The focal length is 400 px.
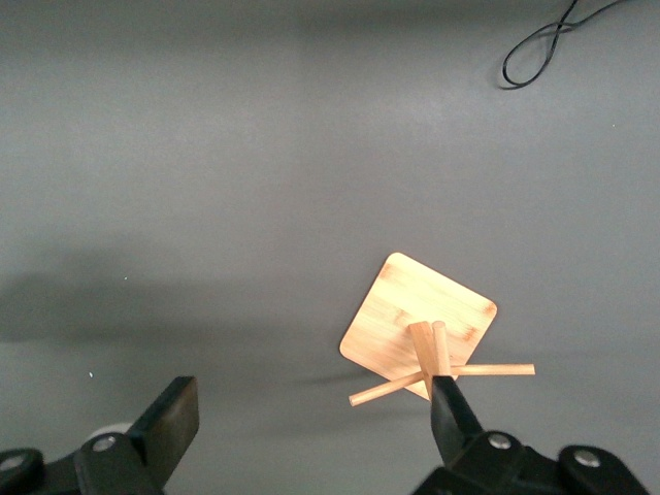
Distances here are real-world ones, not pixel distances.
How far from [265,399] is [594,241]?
0.497 m

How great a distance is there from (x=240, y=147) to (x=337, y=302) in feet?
0.806

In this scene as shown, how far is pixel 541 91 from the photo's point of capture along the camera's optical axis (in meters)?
0.495

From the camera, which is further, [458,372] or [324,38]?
[324,38]

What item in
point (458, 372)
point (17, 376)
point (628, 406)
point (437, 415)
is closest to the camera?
point (437, 415)

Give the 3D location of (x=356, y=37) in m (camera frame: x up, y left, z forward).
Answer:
(0.268, -0.030, 0.502)

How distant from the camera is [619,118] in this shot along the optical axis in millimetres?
493

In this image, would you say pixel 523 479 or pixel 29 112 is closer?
pixel 523 479

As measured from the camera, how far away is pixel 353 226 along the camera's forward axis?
534 millimetres

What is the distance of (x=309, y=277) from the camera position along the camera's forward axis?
21.54 inches

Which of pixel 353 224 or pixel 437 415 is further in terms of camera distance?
pixel 353 224

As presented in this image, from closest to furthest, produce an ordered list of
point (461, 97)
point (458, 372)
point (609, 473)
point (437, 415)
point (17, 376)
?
1. point (609, 473)
2. point (437, 415)
3. point (458, 372)
4. point (461, 97)
5. point (17, 376)

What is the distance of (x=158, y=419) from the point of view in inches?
4.71

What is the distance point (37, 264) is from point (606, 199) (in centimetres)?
78.6

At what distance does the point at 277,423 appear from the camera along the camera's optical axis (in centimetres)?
57.9

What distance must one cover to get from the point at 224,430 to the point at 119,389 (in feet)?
0.554

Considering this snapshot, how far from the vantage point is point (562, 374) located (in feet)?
1.772

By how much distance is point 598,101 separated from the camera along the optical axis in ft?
1.613

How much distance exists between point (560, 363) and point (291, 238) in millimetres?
403

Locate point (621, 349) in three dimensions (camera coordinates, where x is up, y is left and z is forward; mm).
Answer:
(-134, -387, 530)

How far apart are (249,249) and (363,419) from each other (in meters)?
0.291

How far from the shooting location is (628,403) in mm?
539

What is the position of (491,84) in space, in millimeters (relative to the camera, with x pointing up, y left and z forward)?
(207, -199, 498)
